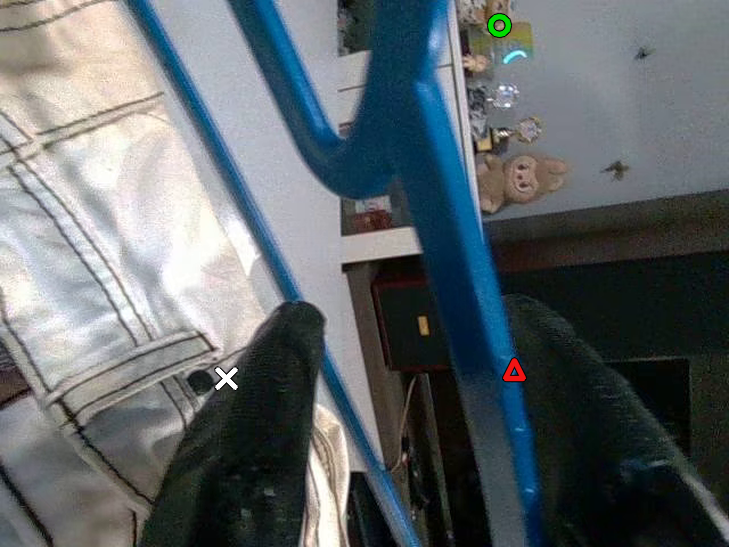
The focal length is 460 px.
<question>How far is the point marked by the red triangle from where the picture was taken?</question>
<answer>I'd estimate 6.5 centimetres.</answer>
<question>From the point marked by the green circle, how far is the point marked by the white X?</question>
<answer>Best guess: 126.5 centimetres.</answer>
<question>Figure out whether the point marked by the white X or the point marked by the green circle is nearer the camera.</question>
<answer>The point marked by the white X, by the look of it.</answer>
